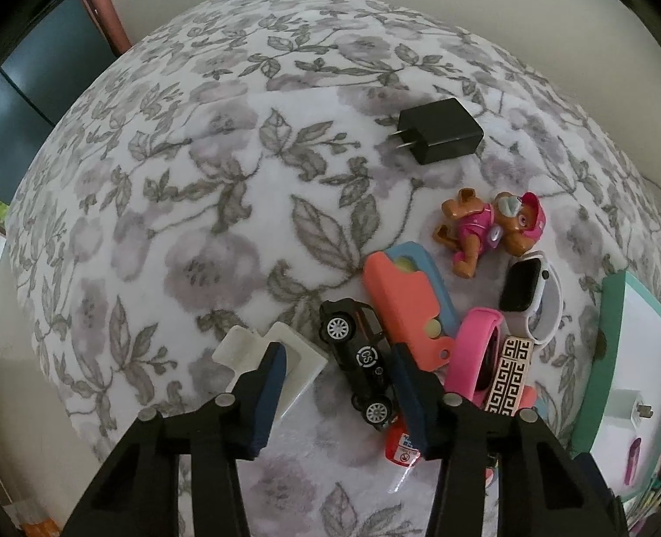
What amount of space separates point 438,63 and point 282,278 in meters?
0.280

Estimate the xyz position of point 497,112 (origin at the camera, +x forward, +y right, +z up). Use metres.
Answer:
(0.193, 0.161, 0.155)

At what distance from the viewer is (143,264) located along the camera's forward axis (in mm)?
164

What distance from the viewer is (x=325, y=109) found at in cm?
18.7

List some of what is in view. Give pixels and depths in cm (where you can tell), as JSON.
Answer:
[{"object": "red bottle", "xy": [400, 443], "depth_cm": 11.8}, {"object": "black toy car", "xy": [358, 355], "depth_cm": 11.8}, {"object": "pink band", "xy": [472, 347]}, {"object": "white smartwatch", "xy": [529, 295], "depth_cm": 12.4}, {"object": "black charger", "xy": [441, 131], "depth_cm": 15.6}, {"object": "gold-patterned bar", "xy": [509, 373], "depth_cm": 12.0}]

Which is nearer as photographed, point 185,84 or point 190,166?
point 190,166

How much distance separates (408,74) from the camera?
0.678 ft

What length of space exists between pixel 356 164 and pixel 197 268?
129 millimetres

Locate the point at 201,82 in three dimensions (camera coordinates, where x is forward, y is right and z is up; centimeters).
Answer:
(21.7, -14.1, 20.4)

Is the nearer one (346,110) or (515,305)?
(515,305)

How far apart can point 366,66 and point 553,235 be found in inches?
9.11

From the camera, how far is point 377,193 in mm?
172

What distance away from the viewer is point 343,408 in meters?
0.139

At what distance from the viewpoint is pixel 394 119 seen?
0.620 feet

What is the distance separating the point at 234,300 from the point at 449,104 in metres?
0.206

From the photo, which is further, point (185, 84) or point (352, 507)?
point (185, 84)

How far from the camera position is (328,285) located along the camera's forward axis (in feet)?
0.516

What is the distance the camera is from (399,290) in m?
0.135
